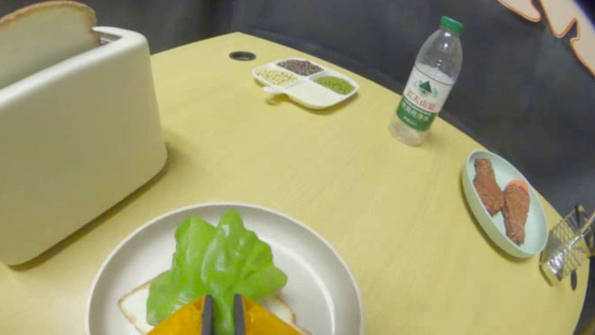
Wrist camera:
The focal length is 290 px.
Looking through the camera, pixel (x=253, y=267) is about 158 millimeters away.
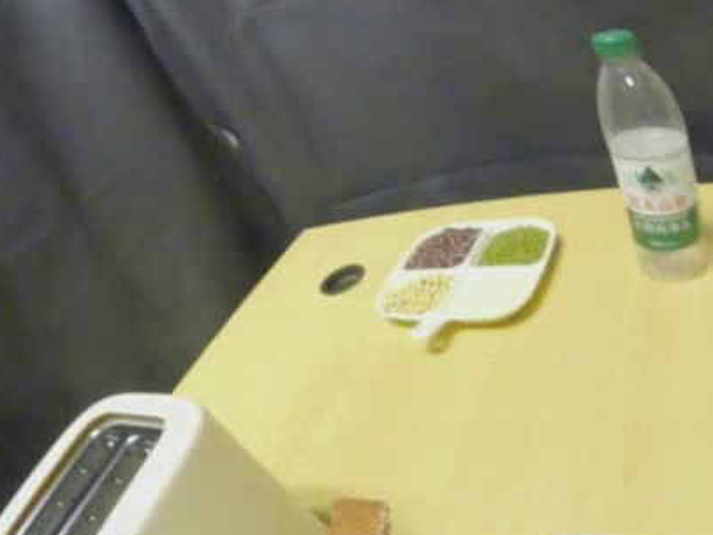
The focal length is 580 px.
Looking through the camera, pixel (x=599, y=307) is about 446 millimeters away.
